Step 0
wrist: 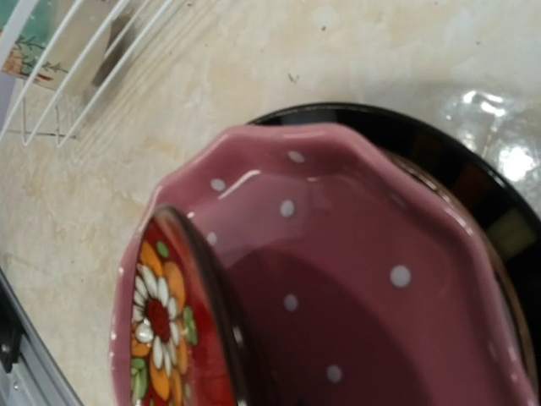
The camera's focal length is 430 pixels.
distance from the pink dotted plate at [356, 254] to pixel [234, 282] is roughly 6 centimetres
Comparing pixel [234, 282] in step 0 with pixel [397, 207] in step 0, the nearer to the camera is pixel [397, 207] in step 0.
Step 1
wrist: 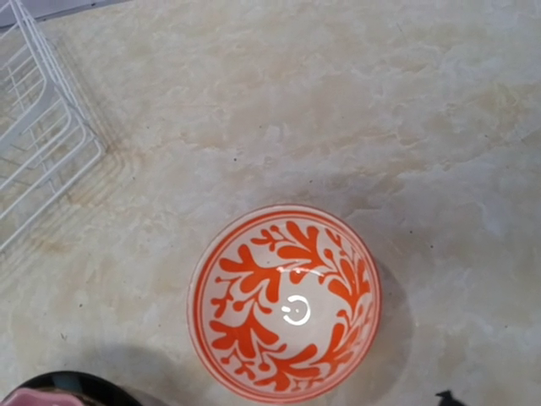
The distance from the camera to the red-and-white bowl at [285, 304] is 28 centimetres.
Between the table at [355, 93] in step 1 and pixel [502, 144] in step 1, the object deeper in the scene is the table at [355, 93] in step 1.
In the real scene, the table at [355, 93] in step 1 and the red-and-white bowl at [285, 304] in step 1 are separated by 18 centimetres, point to point.
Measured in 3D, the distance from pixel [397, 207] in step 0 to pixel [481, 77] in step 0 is 9 centimetres.
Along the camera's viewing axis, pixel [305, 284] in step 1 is 28 centimetres out.
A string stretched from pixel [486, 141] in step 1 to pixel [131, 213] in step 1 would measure 30 centimetres.
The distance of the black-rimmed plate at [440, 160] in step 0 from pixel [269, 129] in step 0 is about 6 centimetres.
